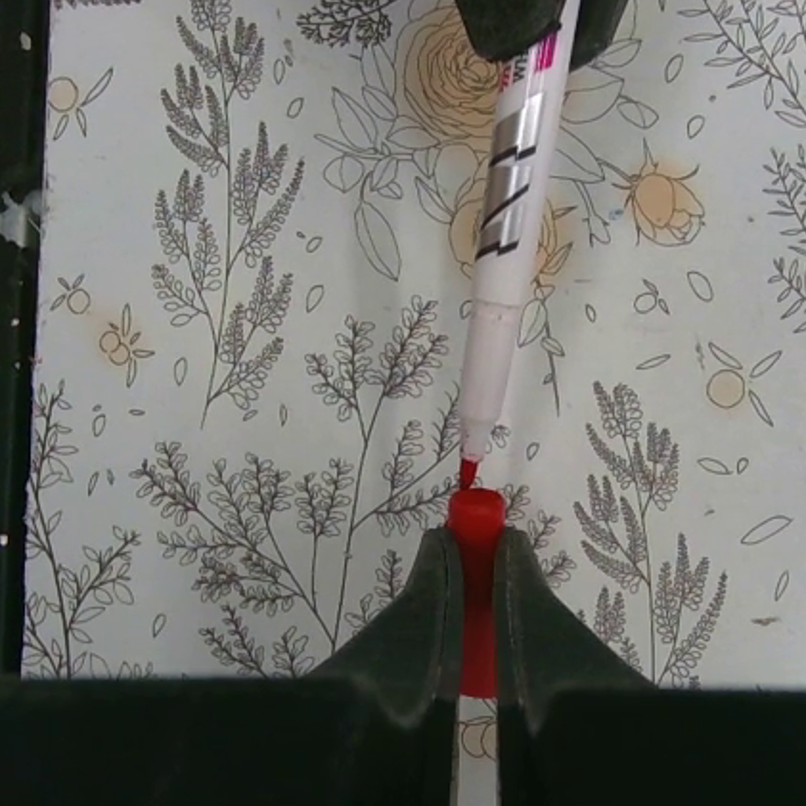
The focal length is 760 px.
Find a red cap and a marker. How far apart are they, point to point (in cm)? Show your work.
Red cap: at (475, 510), depth ≈ 13.9 cm
Marker: at (531, 79), depth ≈ 11.2 cm
Gap across the image ≈ 6.7 cm
Depth gap = 13.9 - 11.2 = 2.7 cm
Distance = √(gap across the image² + depth gap²) = √(6.7² + 2.7²) = 7.2 cm
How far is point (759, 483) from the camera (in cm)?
17.9
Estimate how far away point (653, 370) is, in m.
0.18
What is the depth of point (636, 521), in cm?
17.8
